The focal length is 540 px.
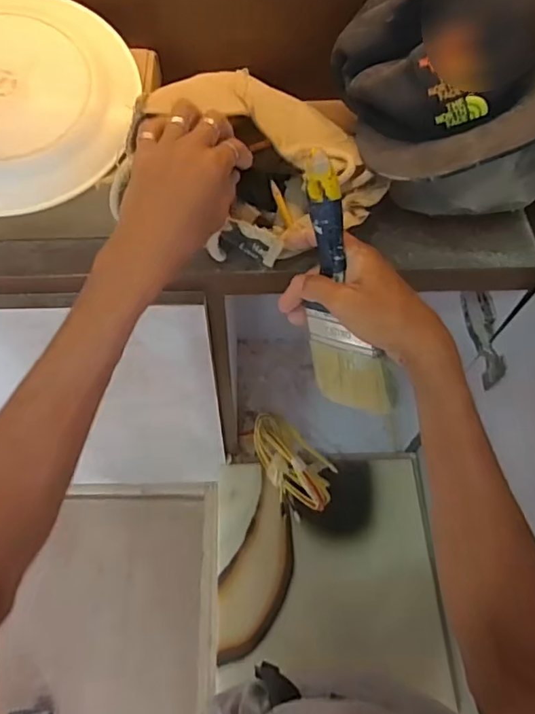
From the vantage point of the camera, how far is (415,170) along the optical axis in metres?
0.416

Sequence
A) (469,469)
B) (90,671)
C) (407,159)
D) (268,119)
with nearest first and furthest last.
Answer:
1. (469,469)
2. (407,159)
3. (268,119)
4. (90,671)

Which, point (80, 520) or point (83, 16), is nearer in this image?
point (83, 16)

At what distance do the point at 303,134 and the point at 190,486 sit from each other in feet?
2.634

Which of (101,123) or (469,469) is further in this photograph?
(101,123)

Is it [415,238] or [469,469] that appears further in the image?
[415,238]

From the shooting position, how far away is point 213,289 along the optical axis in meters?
0.522

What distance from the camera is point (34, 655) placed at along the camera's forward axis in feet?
3.243

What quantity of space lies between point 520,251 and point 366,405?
0.220 meters

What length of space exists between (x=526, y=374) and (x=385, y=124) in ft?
0.944

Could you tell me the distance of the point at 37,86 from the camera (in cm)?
43.8

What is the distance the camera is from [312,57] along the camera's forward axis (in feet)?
1.777

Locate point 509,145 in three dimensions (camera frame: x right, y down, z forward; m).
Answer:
(0.180, -0.159, 0.388)

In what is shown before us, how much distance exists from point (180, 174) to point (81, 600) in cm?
92.2

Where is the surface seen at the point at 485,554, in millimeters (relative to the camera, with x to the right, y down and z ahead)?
(146, 129, 386)

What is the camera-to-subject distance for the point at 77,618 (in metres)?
1.027

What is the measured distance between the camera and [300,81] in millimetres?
558

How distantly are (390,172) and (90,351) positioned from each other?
10.72 inches

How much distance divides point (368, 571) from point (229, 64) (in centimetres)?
85.5

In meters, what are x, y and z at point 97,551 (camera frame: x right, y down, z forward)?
(-0.325, 0.360, 1.062)

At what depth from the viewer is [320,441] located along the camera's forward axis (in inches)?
41.40

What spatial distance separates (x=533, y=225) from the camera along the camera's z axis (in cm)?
51.7

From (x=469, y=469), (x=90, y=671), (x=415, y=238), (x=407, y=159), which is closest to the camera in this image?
(x=469, y=469)
